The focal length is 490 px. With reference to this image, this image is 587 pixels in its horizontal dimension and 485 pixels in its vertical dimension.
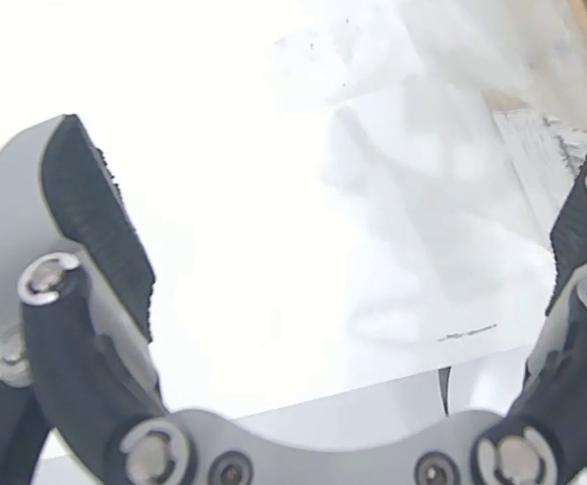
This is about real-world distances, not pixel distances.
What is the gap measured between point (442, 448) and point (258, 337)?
0.27 meters

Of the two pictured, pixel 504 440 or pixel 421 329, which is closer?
pixel 504 440

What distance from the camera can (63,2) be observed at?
287mm

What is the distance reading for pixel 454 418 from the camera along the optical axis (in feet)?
0.22

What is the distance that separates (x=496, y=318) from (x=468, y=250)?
4.7 centimetres

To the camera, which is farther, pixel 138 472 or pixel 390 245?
pixel 390 245

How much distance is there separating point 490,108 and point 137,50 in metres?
0.21

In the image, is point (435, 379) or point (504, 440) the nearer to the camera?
point (504, 440)

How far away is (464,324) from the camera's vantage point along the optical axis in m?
0.31

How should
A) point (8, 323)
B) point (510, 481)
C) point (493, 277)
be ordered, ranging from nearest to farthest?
point (510, 481)
point (8, 323)
point (493, 277)

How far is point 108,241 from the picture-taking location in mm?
102

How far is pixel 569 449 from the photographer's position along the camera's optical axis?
6.5 cm

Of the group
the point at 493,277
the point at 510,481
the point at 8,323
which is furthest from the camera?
the point at 493,277

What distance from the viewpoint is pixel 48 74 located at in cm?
30.3

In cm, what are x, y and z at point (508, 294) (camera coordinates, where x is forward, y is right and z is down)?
(29.9, 13.1, 3.3)

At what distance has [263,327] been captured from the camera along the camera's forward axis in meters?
0.33

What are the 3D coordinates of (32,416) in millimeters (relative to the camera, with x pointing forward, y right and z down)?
(89, -43, 28)

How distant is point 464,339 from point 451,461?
26.4 centimetres

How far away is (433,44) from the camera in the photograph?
260mm

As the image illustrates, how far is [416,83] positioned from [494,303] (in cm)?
14.3

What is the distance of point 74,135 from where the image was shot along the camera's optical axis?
0.337 ft

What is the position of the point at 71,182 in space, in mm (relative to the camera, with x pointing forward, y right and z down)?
(98, -43, -12)

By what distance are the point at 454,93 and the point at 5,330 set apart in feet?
0.81
